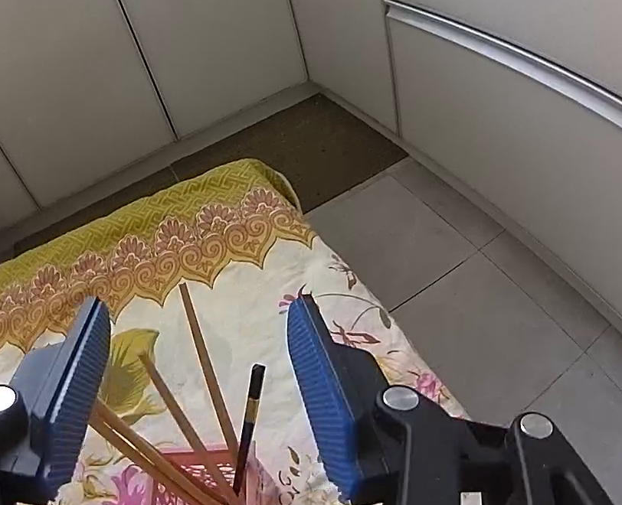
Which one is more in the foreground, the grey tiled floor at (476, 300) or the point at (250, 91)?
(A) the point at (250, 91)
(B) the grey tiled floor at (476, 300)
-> B
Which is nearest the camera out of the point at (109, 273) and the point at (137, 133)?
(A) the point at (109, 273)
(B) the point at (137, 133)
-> A
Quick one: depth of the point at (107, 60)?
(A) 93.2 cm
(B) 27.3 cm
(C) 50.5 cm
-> A
